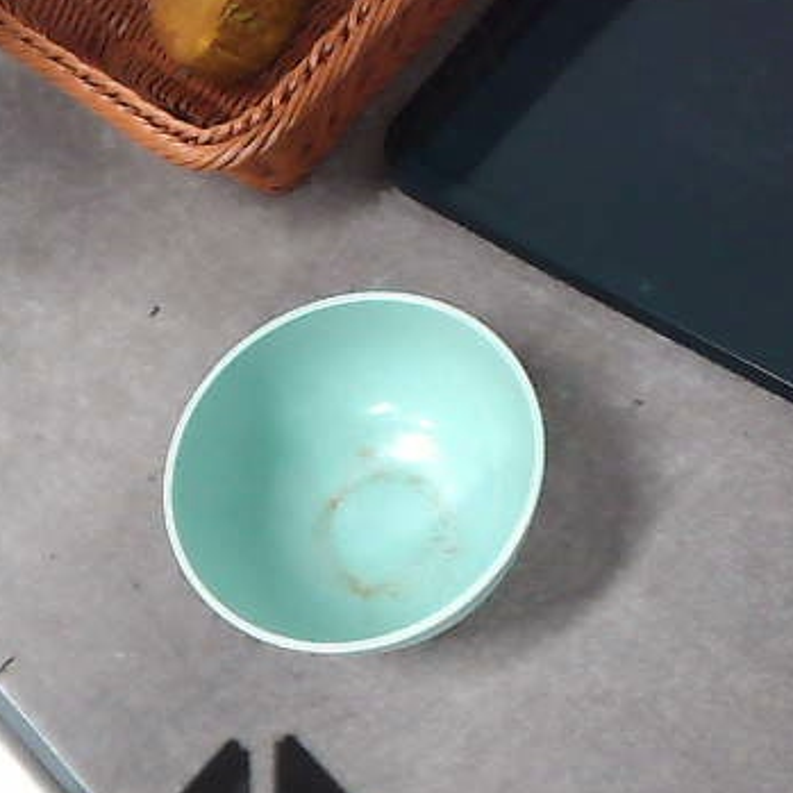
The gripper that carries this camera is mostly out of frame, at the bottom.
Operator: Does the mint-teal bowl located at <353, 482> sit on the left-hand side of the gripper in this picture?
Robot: No.
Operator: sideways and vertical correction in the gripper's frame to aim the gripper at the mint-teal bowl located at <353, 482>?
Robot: Right: 3.5 cm / down: 4.7 cm.
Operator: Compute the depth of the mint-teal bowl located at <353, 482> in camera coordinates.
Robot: 37.1 cm.
